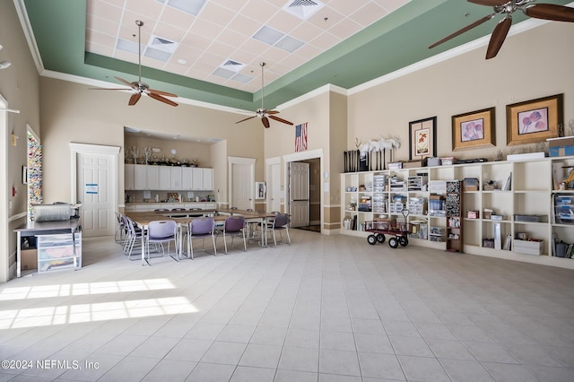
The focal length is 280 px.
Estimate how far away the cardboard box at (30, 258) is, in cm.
459.8
